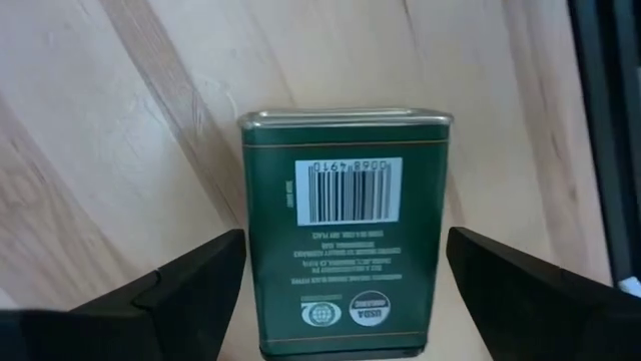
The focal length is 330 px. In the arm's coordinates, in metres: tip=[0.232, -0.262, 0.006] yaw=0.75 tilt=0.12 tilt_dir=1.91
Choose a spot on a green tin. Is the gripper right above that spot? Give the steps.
Green tin: pixel (345, 231)
Spot straight below the gripper: (352, 240)
Gap right in the image ≈ -0.005 m
Gap up in the image ≈ 0.010 m
Image right, in the arm's axes = (cos(yaw), sin(yaw)) = (cos(0.75), sin(0.75)) = (0.732, 0.682)
Image up, in the arm's axes = (-sin(yaw), cos(yaw)) = (-0.682, 0.732)
Move = gap right × image right + gap up × image up = -0.005 × (0.732, 0.682) + 0.010 × (-0.682, 0.732) = (-0.010, 0.004) m
Target = tip + move = (0.232, -0.262) + (-0.010, 0.004) = (0.222, -0.258) m
Length of the move = √((-0.010)² + 0.004²) = 0.011 m
Lined up (within 0.02 m)? 0.011 < 0.02, so yes
